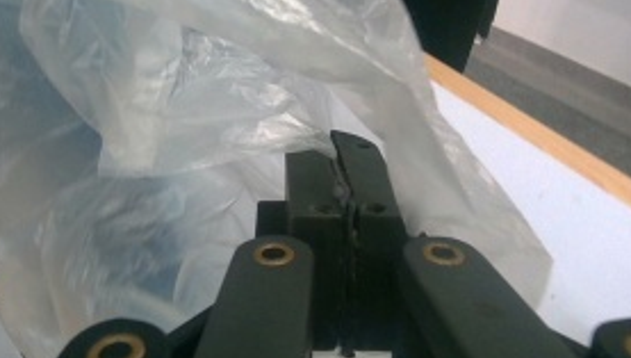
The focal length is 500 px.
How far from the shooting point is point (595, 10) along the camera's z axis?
160.9 centimetres

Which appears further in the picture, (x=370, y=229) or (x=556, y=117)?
(x=556, y=117)

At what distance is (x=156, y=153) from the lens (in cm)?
14.8

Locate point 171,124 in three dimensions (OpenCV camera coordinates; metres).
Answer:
(-0.044, -0.017, 0.147)

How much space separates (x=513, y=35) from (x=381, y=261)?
2.008 m

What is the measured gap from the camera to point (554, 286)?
0.373 metres

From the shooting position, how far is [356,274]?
0.083 meters

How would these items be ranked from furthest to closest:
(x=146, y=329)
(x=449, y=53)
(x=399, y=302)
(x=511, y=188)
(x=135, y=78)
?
(x=449, y=53) > (x=511, y=188) > (x=135, y=78) > (x=399, y=302) > (x=146, y=329)

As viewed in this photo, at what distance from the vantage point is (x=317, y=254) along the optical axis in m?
0.083

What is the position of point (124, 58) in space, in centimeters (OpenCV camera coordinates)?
(-5.9, -3.7, 14.6)

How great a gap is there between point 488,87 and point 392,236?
69.67 inches

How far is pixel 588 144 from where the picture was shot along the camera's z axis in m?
1.527

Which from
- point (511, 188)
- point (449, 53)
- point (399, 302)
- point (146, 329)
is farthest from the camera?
point (449, 53)

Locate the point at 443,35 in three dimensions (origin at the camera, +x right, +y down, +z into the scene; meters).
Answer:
(0.376, -0.426, 1.462)

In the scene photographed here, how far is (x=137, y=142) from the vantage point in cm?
14.7

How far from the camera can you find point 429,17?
1.444m

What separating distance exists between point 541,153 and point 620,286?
144 millimetres

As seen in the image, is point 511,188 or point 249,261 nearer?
point 249,261

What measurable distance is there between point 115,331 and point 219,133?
0.302 ft

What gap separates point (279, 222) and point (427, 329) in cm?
3.5

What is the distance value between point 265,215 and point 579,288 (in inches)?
13.82

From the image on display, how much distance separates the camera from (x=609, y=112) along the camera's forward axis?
164.0cm

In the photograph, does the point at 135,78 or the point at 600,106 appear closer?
the point at 135,78
